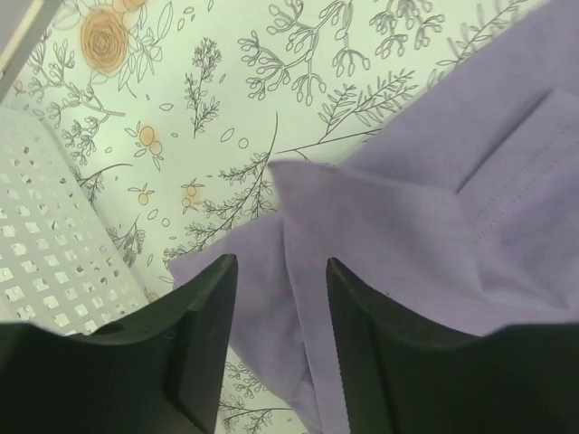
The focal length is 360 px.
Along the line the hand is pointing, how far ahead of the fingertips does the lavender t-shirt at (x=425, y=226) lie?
1.9 centimeters
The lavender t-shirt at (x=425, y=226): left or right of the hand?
right
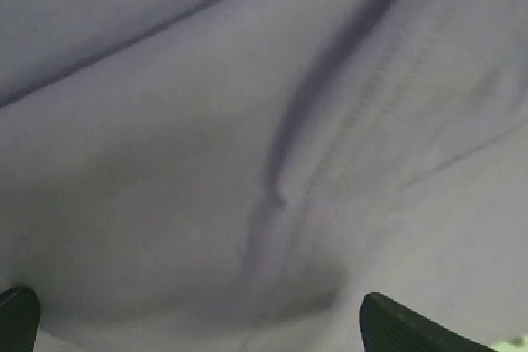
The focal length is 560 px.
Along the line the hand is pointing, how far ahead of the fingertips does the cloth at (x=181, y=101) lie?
2.4 centimeters
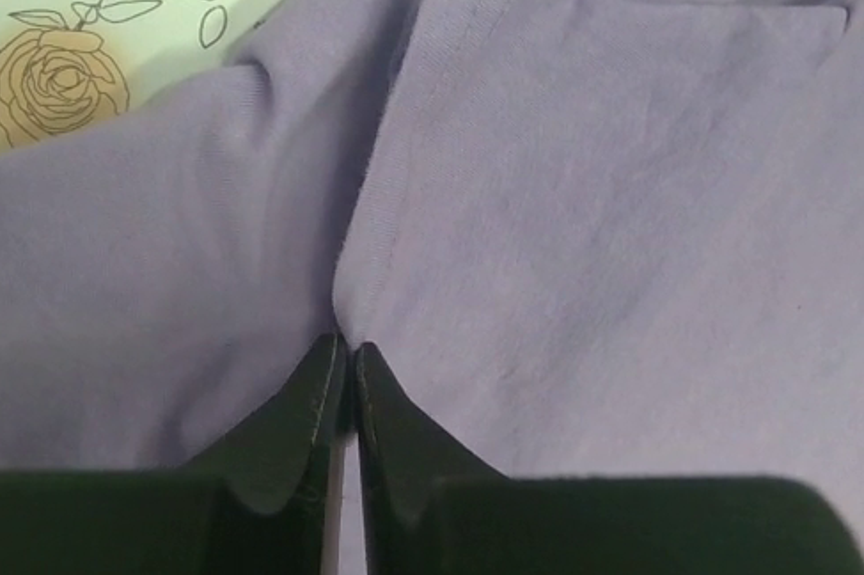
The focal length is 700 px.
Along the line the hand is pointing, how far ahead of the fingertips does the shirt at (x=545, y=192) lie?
4.0 centimeters
